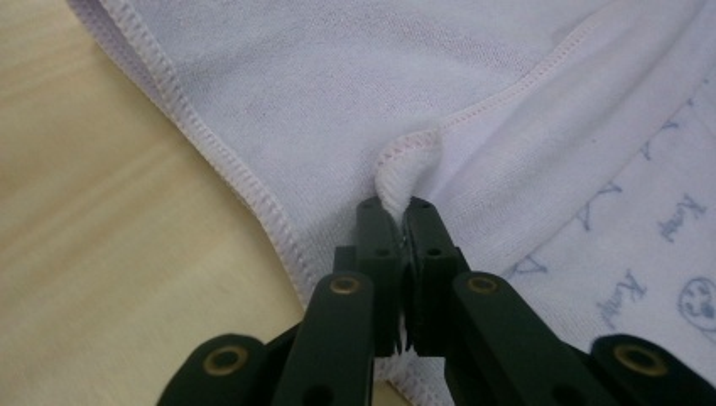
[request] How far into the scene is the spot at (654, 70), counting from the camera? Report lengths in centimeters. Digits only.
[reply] 21.5
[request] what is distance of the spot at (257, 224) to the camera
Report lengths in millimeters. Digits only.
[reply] 96
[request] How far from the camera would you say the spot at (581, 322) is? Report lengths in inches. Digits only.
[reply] 5.2
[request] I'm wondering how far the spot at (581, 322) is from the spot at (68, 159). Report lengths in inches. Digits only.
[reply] 7.0
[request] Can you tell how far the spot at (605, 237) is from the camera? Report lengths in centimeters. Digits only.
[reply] 16.5
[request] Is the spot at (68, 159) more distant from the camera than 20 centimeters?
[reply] no
